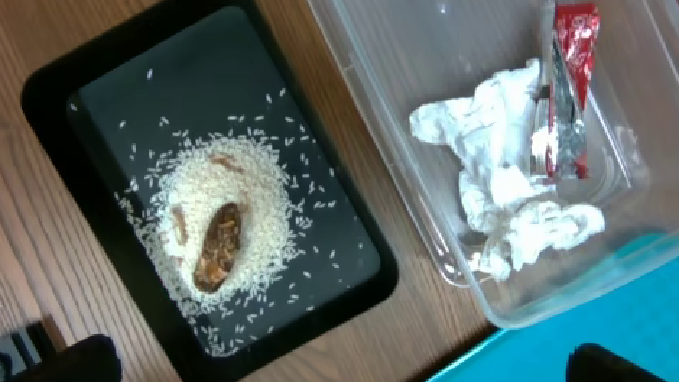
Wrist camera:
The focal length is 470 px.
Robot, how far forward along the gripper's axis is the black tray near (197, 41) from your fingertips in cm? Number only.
31.3
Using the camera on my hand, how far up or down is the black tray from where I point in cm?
up: 2.0
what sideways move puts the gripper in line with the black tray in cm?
left: 11.7
